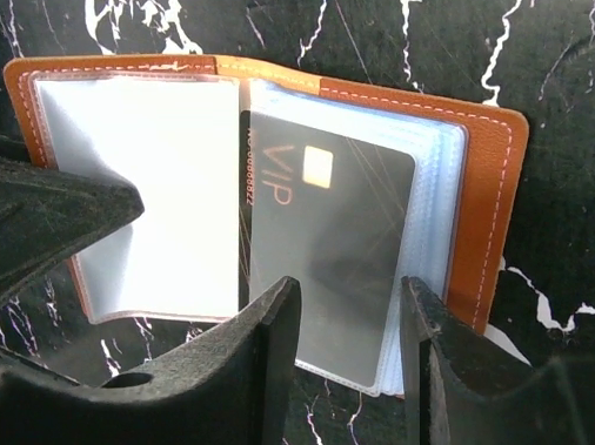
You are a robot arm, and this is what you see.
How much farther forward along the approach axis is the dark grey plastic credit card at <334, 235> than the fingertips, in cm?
1.8 centimetres

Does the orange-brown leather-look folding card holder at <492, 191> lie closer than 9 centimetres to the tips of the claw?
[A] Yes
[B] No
A

